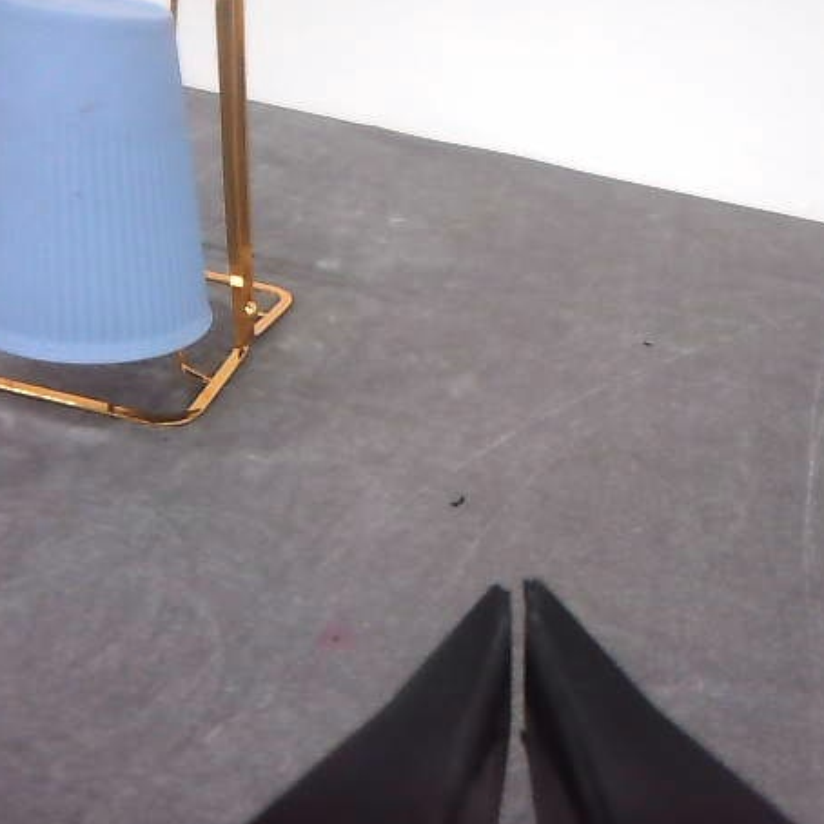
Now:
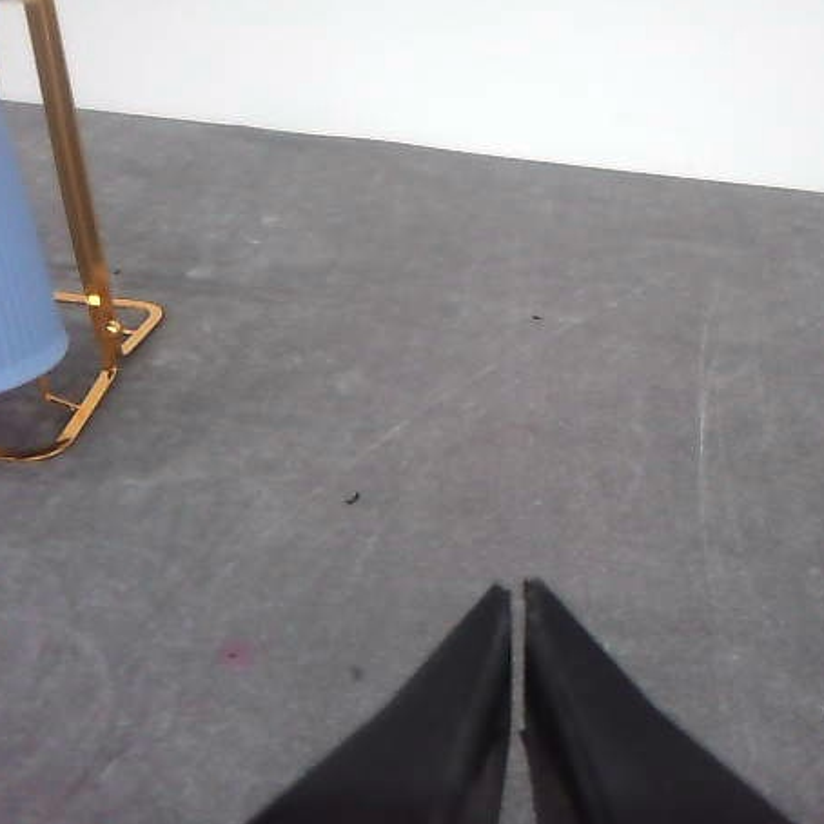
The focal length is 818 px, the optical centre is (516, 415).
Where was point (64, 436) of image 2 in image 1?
[194, 406]
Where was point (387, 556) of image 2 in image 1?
[487, 563]
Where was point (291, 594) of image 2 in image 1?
[394, 587]
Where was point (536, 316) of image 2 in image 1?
[647, 343]
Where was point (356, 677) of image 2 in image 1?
hidden
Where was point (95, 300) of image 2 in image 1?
[238, 281]
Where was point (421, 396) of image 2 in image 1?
[530, 409]
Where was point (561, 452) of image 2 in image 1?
[664, 483]
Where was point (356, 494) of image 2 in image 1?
[461, 497]
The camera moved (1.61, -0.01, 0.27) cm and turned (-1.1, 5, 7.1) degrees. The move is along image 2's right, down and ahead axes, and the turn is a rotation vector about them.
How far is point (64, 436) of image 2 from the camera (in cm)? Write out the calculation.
In image 1: (194, 406)
Lens distortion: small
Without the rotation = (194, 406) rotated by (1.1, -5, -7.1) degrees = (109, 436)
Parallax in x = 109 - 64 = 45 px
Pixels from centre = 109 - 516 = -407 px
Depth = (focal length * move right - pixels from centre * move ahead) / parallax = (818 * 1.61 - (-407) * 0.27) / 45 = (1316.98 - (-109.89)) / 45 = 1426.87 / 45 = 31.7 cm
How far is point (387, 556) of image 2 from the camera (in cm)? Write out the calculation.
In image 1: (487, 563)
Lens distortion: small
Without the rotation = (487, 563) rotated by (1.1, -5, -7.1) degrees = (433, 555)
Parallax in x = 433 - 387 = 46 px
Pixels from centre = 433 - 516 = -83 px
Depth = (focal length * move right - pixels from centre * move ahead) / parallax = (818 * 1.61 - (-83) * 0.27) / 46 = (1316.98 - (-22.41)) / 46 = 1339.39 / 46 = 29.1 cm
